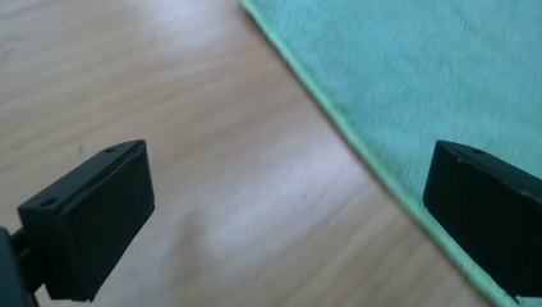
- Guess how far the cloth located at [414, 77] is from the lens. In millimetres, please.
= 160
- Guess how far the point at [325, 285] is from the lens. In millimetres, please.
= 109
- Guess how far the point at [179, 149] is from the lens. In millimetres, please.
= 136
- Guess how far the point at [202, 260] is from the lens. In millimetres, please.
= 113
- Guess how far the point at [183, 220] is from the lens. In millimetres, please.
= 120
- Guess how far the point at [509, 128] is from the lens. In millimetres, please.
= 145
